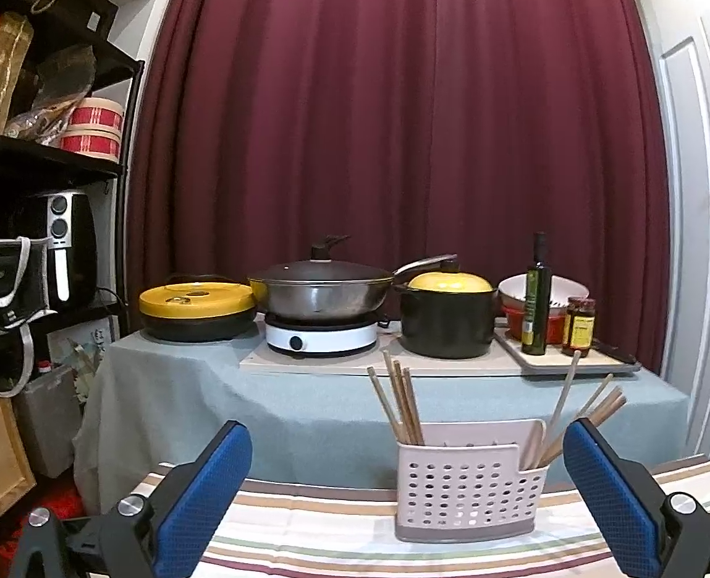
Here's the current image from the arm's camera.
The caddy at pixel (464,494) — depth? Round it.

~38 centimeters

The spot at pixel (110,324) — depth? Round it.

~93 centimeters

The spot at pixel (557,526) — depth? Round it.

~38 centimeters

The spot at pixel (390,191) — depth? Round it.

~117 centimeters

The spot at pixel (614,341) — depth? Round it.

~97 centimeters

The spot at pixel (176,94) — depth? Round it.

~107 centimeters

